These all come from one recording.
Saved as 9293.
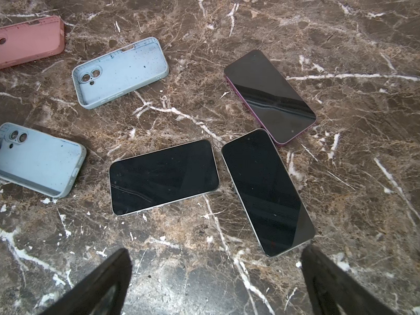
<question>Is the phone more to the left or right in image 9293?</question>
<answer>right</answer>
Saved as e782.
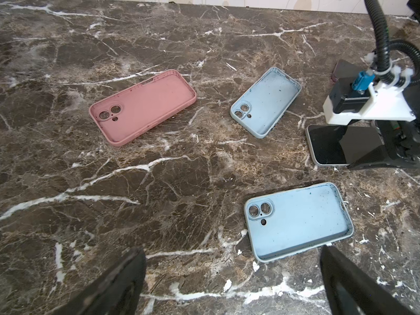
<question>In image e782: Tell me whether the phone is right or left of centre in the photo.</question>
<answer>right</answer>
